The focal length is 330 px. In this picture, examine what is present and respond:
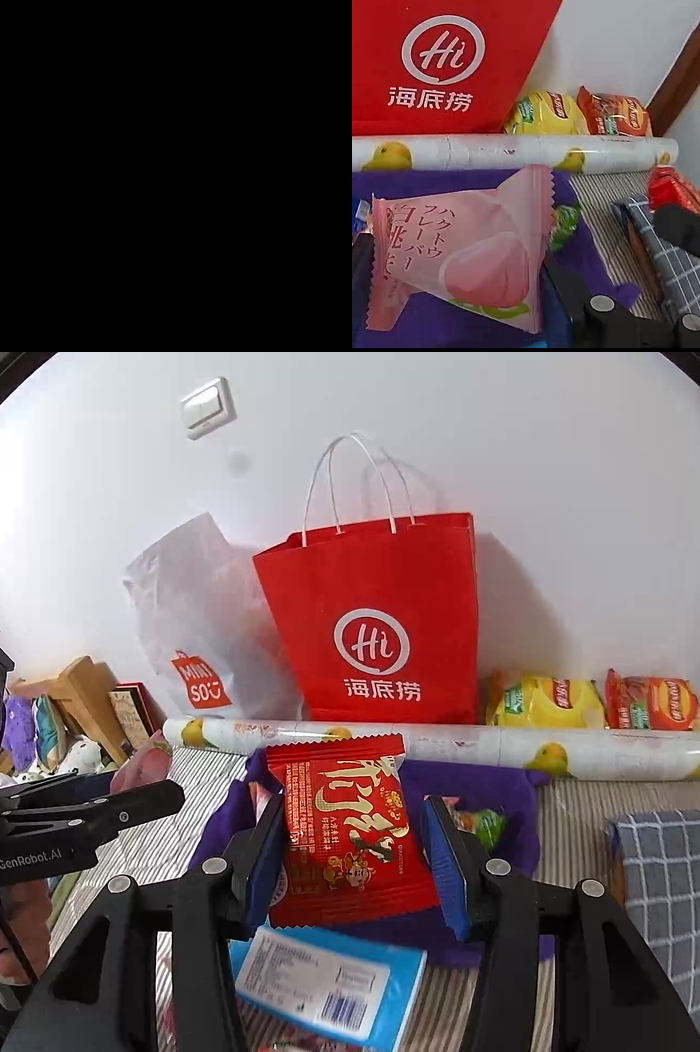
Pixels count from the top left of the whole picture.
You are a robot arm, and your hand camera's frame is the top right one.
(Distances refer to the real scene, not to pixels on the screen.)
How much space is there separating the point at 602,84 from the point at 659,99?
0.642 ft

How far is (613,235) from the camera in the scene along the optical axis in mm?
466

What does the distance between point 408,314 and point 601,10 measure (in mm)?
515

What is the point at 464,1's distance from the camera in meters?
0.26

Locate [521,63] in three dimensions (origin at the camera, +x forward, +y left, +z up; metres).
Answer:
(0.353, 0.002, 0.123)

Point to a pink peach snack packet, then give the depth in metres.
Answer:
(461, 256), 0.094 metres

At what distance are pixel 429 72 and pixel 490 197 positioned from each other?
9.84 inches

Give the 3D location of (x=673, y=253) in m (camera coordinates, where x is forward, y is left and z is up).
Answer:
(0.440, -0.225, -0.116)

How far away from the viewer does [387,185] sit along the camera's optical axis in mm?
320

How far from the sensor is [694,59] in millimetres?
634

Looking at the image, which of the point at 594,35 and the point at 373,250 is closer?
the point at 373,250

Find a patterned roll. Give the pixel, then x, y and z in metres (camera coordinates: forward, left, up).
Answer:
(403, 156), at (0.317, 0.125, 0.018)

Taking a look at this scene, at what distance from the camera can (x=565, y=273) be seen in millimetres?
95

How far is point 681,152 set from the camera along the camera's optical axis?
728mm

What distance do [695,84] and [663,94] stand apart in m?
0.09

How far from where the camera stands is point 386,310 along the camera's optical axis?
0.324ft

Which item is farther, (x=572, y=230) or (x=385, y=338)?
(x=572, y=230)

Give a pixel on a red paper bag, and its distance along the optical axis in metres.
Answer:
[440, 34], 0.281 metres

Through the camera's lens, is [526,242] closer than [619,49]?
Yes

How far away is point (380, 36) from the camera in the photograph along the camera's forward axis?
257 mm
